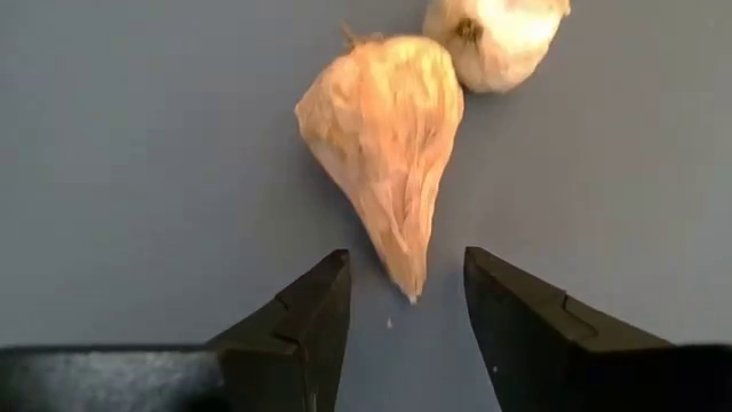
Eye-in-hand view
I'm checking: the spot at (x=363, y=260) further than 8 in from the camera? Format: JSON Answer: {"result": false}
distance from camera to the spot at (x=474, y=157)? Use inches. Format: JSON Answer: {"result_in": 5.1}
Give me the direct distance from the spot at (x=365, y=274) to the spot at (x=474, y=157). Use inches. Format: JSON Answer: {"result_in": 2.2}
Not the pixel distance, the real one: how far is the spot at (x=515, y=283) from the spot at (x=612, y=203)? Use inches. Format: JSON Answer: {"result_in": 2.8}
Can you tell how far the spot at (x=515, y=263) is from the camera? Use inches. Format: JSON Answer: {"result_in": 4.6}
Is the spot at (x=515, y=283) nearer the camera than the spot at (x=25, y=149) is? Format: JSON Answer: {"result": true}
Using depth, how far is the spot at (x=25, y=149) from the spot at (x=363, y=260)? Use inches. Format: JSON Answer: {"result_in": 4.5}
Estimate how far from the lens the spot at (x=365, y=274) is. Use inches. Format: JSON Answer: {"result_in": 4.4}
